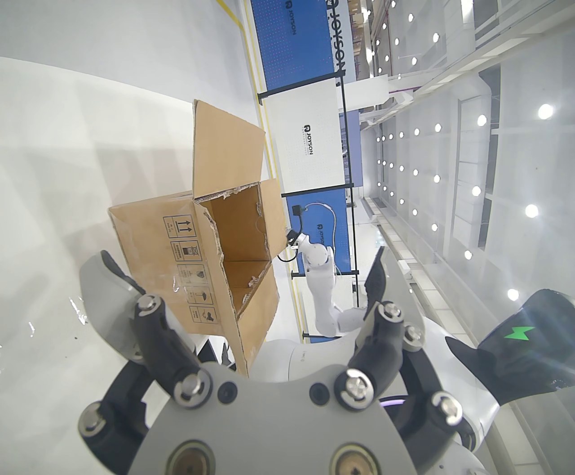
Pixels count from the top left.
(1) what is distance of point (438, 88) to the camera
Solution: 15.6 ft
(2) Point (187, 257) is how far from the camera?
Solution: 1.1 ft
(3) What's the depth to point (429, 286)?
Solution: 19.0 ft
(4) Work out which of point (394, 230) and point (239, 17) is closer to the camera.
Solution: Point (239, 17)
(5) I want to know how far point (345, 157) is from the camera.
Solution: 9.7 ft
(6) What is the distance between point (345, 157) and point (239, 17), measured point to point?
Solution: 7.1 ft
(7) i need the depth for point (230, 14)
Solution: 7.3 ft
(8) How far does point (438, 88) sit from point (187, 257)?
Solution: 23.0 ft
